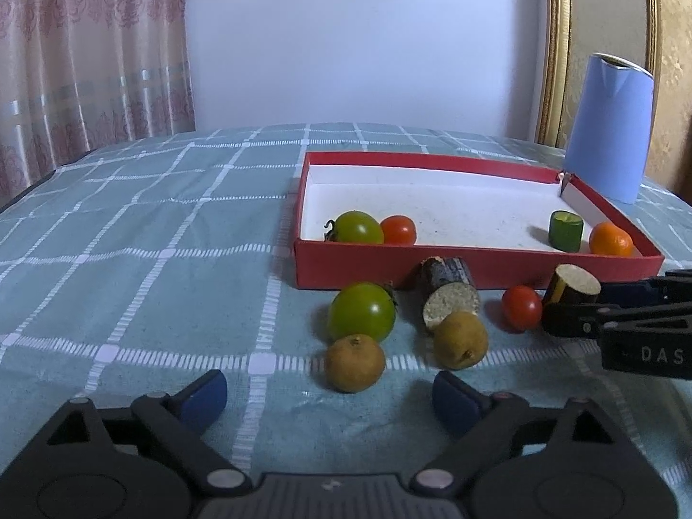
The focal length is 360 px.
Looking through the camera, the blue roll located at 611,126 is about 36.7 cm away.
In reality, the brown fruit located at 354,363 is 2.7 cm wide.
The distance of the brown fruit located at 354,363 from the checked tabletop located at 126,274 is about 18.5 cm.
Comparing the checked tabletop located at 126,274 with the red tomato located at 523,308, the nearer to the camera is the red tomato.
